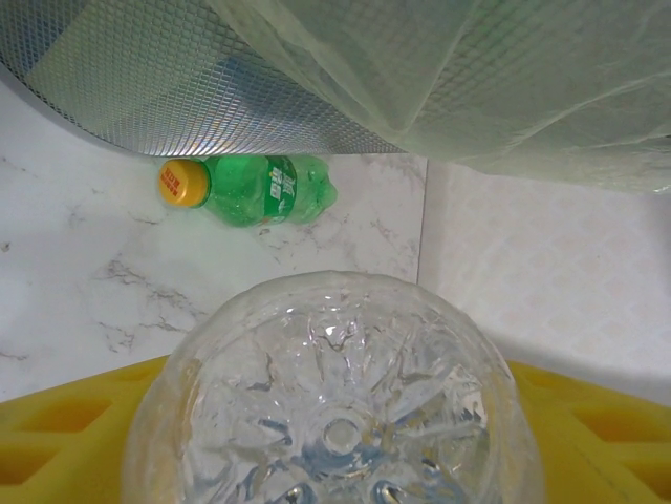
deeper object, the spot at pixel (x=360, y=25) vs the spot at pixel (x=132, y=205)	spot at pixel (x=132, y=205)
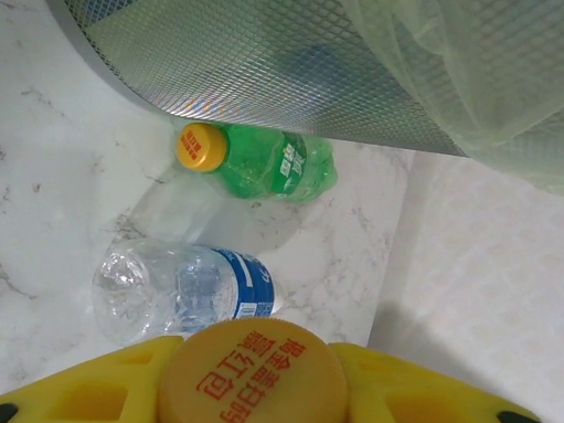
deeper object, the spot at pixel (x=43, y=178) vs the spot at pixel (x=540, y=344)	spot at pixel (x=540, y=344)
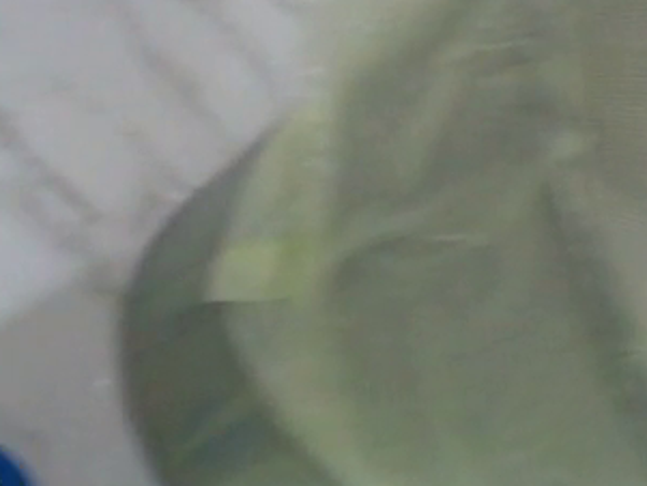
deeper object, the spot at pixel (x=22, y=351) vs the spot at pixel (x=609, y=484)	spot at pixel (x=22, y=351)
